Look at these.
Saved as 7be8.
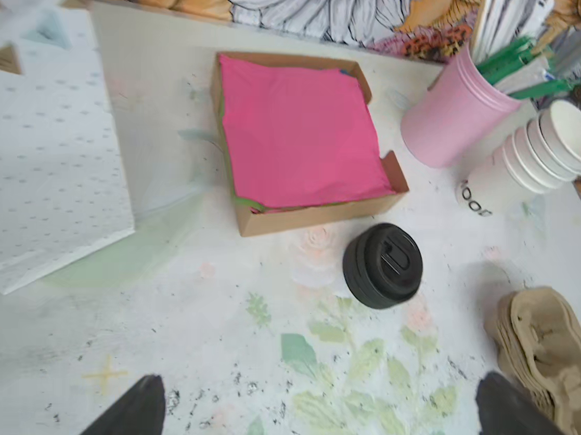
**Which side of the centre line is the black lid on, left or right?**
Right

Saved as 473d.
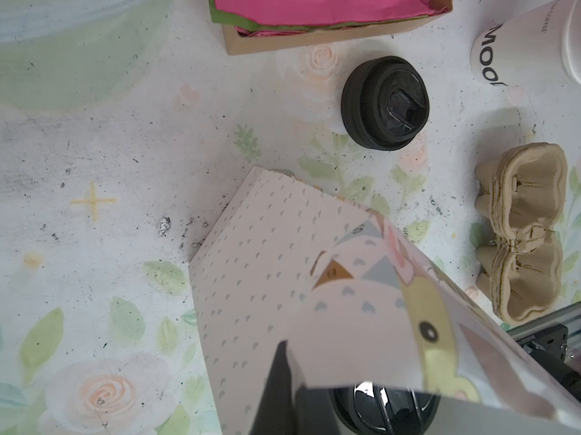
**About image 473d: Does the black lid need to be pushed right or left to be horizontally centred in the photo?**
Left

